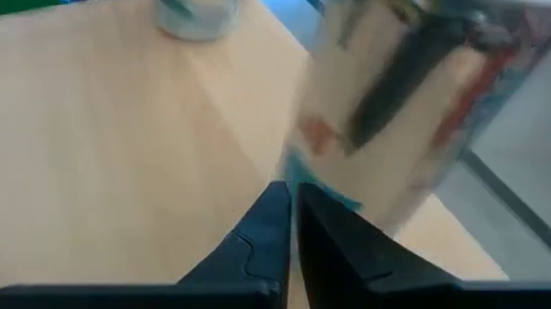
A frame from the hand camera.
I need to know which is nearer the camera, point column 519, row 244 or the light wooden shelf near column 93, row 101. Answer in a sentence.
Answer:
The light wooden shelf near column 93, row 101 is closer.
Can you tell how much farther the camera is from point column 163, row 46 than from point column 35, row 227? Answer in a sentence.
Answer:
Point column 163, row 46 sits 8.0 cm further back.
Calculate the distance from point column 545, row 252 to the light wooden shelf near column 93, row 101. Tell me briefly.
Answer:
Straight line: 155.0 cm.
